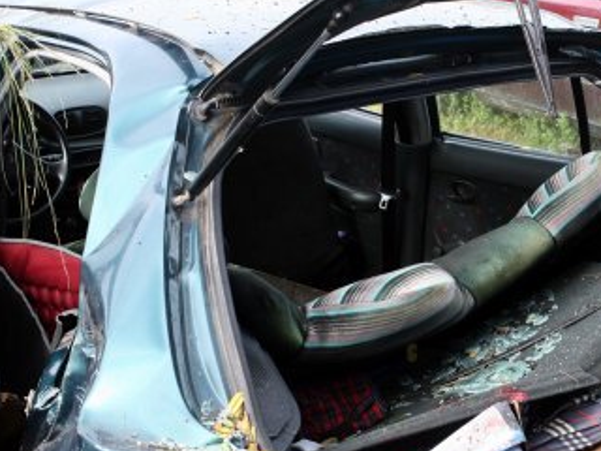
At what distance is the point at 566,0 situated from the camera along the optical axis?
5.97 m

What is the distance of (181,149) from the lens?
2296mm

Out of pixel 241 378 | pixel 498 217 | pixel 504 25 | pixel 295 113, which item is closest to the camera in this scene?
pixel 241 378

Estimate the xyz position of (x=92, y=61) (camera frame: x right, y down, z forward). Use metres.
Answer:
(-0.48, -0.38, 2.71)

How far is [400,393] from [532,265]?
0.45 m

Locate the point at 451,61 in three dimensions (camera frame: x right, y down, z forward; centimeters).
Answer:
(36, -39, 266)

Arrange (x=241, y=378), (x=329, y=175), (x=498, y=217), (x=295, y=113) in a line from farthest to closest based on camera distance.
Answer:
(x=329, y=175)
(x=498, y=217)
(x=295, y=113)
(x=241, y=378)

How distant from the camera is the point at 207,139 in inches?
91.3

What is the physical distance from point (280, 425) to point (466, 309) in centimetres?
66

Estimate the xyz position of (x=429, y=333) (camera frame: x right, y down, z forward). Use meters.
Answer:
(0.28, 0.24, 2.41)

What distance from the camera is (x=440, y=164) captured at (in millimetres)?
3417

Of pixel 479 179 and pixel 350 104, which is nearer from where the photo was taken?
pixel 350 104

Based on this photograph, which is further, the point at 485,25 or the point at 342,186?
the point at 342,186

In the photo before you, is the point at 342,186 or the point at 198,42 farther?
the point at 342,186

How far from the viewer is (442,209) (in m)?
3.42

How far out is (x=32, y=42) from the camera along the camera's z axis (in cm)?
296

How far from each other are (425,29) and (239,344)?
98 centimetres

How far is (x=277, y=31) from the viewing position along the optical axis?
81.7 inches

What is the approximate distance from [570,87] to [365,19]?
4.34 feet

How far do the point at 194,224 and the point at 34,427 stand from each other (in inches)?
20.4

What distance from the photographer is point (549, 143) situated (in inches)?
132

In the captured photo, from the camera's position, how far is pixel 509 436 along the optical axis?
1861mm

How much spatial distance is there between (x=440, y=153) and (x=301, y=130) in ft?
1.60
